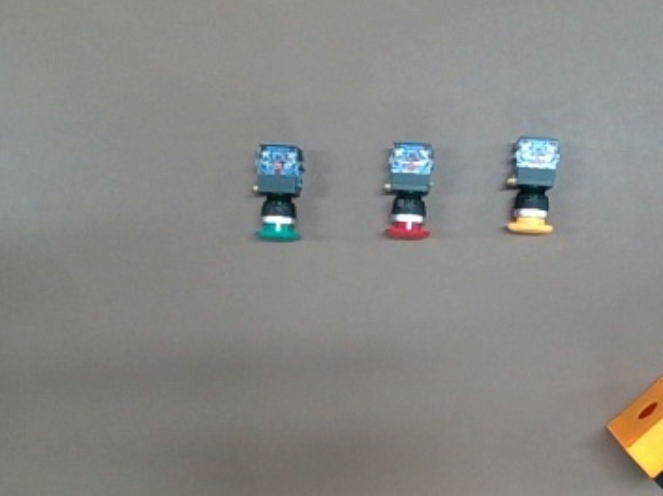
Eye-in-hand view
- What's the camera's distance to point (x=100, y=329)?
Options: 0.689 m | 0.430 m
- 0.689 m
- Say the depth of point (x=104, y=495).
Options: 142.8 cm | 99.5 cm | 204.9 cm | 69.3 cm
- 69.3 cm
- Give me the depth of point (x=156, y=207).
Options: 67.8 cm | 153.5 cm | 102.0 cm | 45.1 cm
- 67.8 cm
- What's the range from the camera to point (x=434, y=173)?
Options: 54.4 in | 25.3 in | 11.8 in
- 25.3 in
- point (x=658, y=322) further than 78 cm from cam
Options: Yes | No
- No
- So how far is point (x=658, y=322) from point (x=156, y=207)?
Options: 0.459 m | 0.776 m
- 0.459 m
